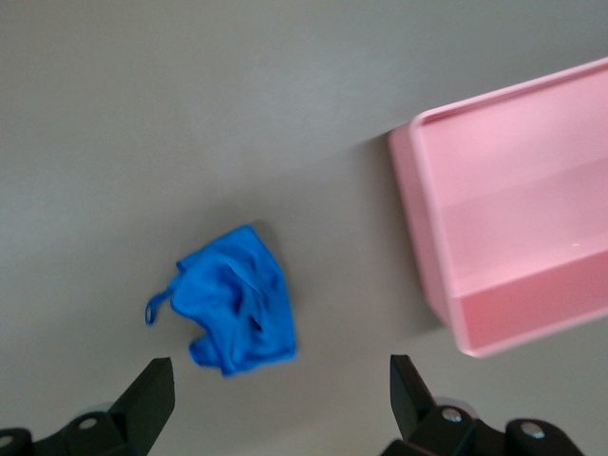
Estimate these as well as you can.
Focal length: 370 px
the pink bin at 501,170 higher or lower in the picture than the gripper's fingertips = higher
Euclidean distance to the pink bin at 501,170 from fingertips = 38 centimetres
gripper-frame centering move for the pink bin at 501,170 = right 24 centimetres, up 10 centimetres
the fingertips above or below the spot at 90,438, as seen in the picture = above
